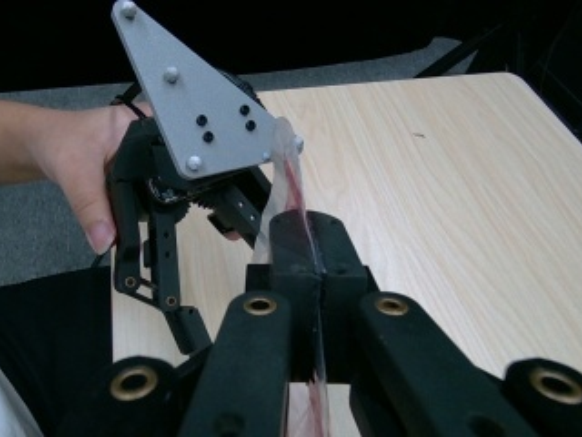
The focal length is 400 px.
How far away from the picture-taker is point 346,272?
0.272 ft

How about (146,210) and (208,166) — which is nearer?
(208,166)

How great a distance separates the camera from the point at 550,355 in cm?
37.0

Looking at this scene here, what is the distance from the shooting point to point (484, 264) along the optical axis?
16.40 inches

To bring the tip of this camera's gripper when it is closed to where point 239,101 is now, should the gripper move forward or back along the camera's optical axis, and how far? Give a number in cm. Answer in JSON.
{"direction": "forward", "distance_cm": 6.5}

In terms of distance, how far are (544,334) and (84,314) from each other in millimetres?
460

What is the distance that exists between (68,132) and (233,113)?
123mm

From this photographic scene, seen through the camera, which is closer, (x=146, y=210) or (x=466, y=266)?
(x=146, y=210)

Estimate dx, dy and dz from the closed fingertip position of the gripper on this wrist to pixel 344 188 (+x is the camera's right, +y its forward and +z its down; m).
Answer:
(0.057, 0.338, -0.040)

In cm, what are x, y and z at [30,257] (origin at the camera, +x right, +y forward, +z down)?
(-68.7, 99.7, 10.3)

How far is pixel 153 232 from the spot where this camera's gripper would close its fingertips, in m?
0.118

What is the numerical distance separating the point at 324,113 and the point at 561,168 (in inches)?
11.93

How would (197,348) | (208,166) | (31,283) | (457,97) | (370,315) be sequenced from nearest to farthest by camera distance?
(370,315) < (208,166) < (197,348) < (31,283) < (457,97)

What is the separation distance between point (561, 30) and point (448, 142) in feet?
3.683

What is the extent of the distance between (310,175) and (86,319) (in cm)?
29.0

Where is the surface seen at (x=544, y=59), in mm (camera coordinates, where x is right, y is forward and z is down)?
(840, 1351, -529)

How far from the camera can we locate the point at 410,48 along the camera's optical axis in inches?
57.73

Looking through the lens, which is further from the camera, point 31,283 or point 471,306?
point 31,283

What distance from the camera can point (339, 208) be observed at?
17.08 inches

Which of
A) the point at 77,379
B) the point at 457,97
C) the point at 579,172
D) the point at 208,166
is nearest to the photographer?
the point at 208,166

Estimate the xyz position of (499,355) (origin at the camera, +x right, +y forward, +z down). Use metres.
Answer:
(0.186, 0.364, 0.123)

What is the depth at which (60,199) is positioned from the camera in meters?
1.093

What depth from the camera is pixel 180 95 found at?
0.161 m

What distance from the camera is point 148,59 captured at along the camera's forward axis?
0.496 feet

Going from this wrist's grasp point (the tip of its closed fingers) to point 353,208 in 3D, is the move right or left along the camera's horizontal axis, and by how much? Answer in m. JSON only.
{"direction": "right", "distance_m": 0.065}

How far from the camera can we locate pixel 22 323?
38.7 cm

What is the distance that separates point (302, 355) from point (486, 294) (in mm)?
368
